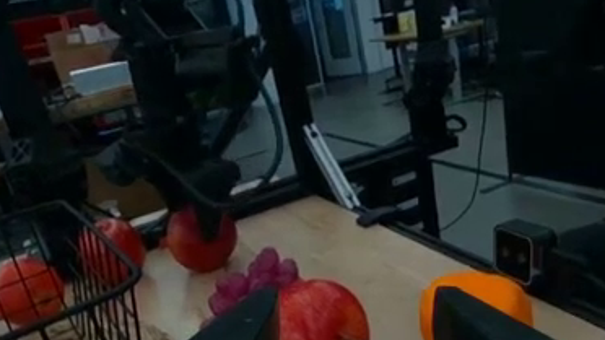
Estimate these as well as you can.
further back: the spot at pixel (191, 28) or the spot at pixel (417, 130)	spot at pixel (417, 130)
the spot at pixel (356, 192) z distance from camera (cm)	84
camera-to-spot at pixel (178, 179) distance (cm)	56
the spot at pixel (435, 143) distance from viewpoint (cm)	87
